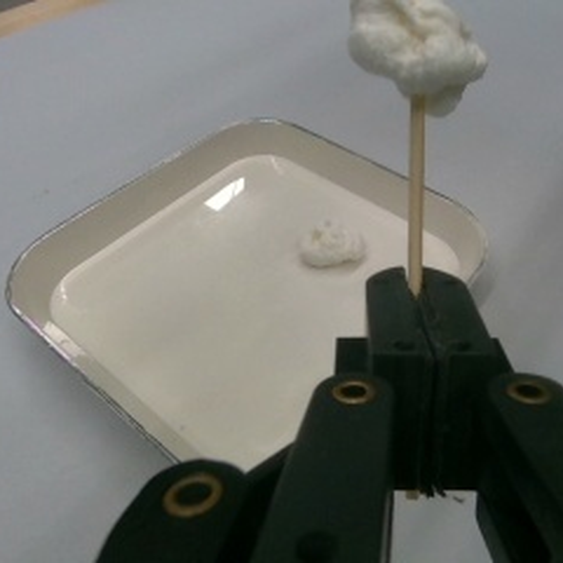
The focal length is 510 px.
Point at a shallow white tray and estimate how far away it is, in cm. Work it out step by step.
Pixel: (167, 289)
Edge pixels: (107, 400), (345, 151)
Span in pixels = √((345 - 107)² + (400 - 151)²) = 344 px
Physical span ≈ 14.9 cm
Depth = focal length · physical span / span in pixels = 510 · 14.9 / 344 = 22.1 cm
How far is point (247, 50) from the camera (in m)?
0.347
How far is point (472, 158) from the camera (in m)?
0.274
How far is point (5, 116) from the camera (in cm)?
29.1
